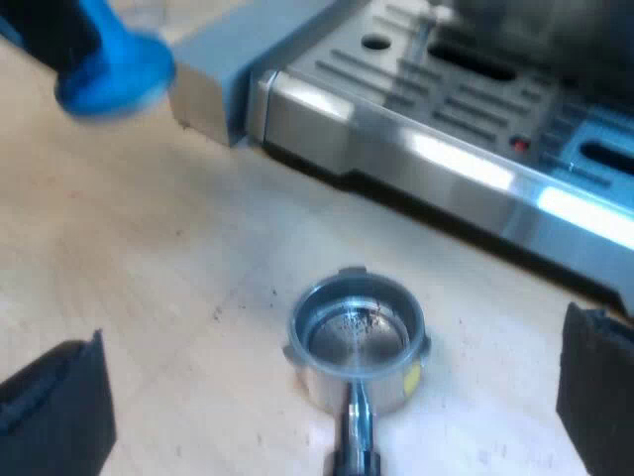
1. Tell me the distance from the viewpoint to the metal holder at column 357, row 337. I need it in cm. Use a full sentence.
The metal holder at column 357, row 337 sits 27.9 cm from the camera.
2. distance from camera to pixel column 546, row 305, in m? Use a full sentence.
The depth of pixel column 546, row 305 is 0.315 m.
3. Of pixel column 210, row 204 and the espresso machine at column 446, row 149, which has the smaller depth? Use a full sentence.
Between the espresso machine at column 446, row 149 and pixel column 210, row 204, the nearer to the camera turns out to be the espresso machine at column 446, row 149.
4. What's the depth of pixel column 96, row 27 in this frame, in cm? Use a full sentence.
From the lens, pixel column 96, row 27 is about 22.3 cm away.
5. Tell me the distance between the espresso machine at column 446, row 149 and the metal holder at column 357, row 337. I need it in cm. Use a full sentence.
From the espresso machine at column 446, row 149 to the metal holder at column 357, row 337 it is 11.1 cm.
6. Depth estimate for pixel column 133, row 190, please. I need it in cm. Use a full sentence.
Looking through the camera, pixel column 133, row 190 is about 36.9 cm away.
